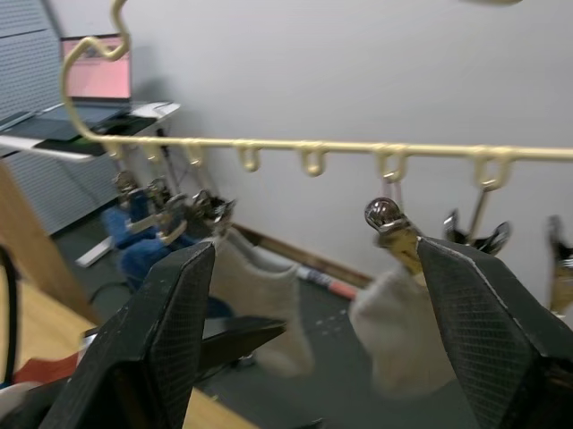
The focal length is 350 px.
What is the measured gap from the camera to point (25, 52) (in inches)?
47.80

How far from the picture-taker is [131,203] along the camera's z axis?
210mm

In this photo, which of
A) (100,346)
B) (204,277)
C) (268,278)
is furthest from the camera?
(268,278)

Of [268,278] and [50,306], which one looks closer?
[268,278]

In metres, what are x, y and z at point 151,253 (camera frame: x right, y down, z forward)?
(-0.080, 0.023, 0.204)

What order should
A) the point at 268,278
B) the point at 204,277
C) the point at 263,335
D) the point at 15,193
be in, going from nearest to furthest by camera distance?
1. the point at 204,277
2. the point at 263,335
3. the point at 268,278
4. the point at 15,193

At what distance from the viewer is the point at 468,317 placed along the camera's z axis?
0.076m

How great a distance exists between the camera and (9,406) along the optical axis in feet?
0.470

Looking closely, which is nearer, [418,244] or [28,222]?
[418,244]

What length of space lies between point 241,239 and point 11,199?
0.350 meters

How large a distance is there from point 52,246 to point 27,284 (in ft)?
0.224

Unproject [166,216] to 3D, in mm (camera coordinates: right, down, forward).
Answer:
(-68, 2, 198)

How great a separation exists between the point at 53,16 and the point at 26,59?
0.199 metres

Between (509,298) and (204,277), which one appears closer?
(509,298)

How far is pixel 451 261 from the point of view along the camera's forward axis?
3.35 inches

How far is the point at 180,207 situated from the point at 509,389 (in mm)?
174

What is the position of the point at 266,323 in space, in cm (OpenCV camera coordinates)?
(-1.1, 5.4, 17.3)

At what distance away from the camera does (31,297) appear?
450 millimetres

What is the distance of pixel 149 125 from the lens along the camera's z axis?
987 mm

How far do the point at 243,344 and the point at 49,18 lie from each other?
5.189 feet

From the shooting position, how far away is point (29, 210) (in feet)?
1.387

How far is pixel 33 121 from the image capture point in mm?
1091

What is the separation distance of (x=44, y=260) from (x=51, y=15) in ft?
4.081
